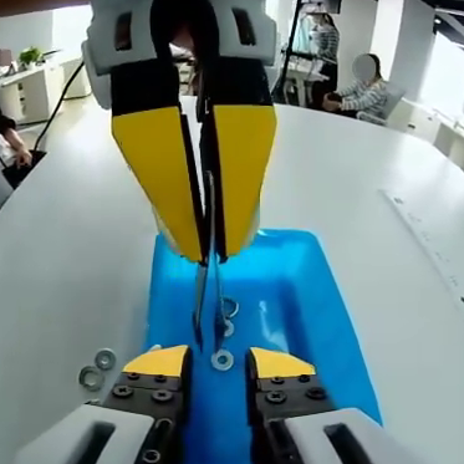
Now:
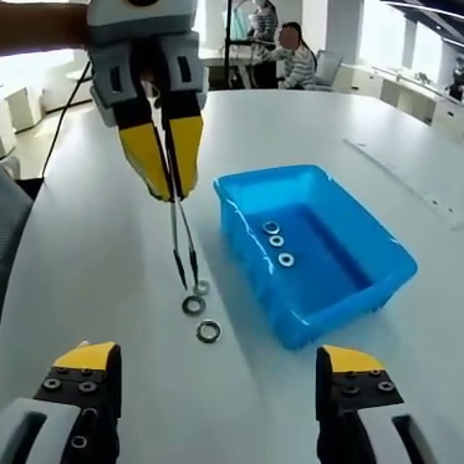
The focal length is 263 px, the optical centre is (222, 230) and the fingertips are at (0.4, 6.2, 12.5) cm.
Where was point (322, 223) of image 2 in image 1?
[299, 313]
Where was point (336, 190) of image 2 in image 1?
[325, 273]
